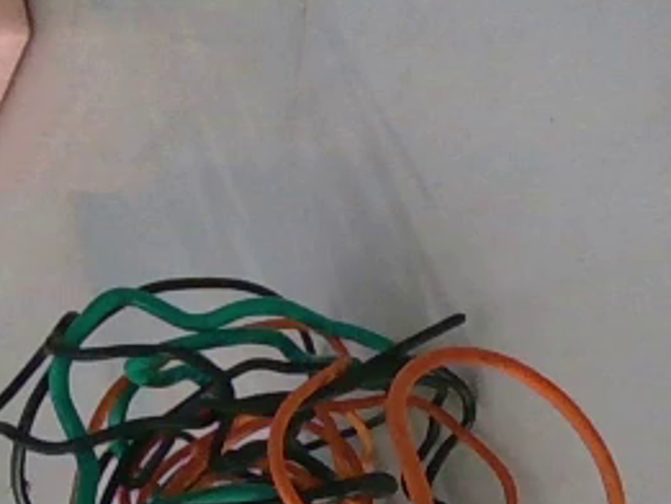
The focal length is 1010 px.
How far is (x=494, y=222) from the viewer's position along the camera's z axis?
0.150 meters

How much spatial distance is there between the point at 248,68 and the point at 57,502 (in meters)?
0.286

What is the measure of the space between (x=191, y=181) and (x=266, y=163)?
0.148 ft

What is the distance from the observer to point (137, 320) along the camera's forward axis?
30.5 cm

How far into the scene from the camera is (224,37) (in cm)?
22.8

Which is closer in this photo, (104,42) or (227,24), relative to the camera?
(227,24)

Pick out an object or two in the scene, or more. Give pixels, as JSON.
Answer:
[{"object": "knot", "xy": [196, 453]}, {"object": "orange strand", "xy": [422, 482]}]

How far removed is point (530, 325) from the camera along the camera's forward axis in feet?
0.477

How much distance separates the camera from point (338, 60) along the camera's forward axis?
0.611 feet

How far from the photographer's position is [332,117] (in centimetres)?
19.0

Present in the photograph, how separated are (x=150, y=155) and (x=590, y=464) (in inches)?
6.94

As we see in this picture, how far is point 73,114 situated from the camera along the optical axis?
345mm

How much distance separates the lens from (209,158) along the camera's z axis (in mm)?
246

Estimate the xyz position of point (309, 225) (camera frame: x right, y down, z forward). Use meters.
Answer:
(-0.005, -0.005, 0.203)

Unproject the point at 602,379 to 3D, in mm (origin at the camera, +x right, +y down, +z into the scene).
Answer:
(36, 17, 133)

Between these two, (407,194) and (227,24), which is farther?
(227,24)
